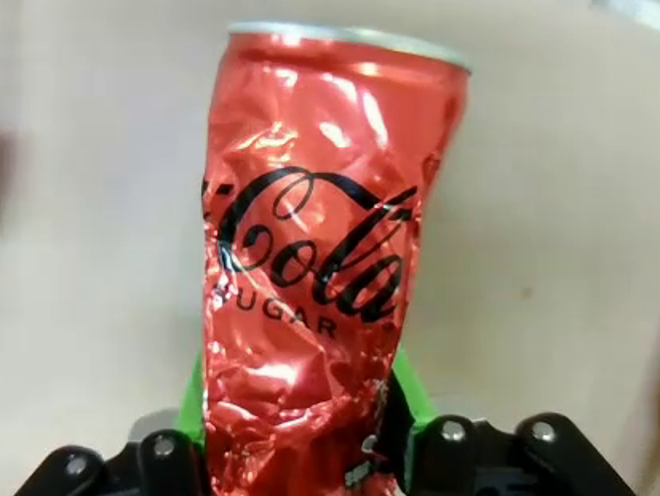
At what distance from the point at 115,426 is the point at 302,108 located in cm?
15.0

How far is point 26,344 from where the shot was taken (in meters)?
0.190

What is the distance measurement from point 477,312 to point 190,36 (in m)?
0.124

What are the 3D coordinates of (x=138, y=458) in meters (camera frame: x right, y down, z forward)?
(-0.035, 0.040, 0.100)

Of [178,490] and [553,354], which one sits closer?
[178,490]

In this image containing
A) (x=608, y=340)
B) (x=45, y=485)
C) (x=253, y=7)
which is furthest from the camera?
(x=608, y=340)

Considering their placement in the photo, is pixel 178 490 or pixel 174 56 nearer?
pixel 178 490

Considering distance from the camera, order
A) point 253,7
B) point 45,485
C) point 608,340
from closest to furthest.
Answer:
point 45,485, point 253,7, point 608,340

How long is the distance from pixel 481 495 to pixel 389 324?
0.129ft

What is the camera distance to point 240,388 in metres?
0.114

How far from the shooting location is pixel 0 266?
0.603ft

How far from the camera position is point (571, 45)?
16.4 centimetres

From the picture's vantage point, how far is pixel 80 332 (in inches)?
7.42

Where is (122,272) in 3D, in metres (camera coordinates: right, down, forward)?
(-0.068, 0.008, 0.183)

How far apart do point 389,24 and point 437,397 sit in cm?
11.8

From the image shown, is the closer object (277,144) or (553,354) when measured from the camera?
(277,144)

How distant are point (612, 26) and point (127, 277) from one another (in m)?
0.178

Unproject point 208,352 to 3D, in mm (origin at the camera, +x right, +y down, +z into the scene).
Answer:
(-24, 21, 116)

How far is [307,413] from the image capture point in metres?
0.113

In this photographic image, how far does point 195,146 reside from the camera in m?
0.173

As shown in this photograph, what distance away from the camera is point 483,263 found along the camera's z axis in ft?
0.589

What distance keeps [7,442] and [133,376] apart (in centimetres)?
7.1

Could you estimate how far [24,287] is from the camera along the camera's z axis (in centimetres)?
18.5
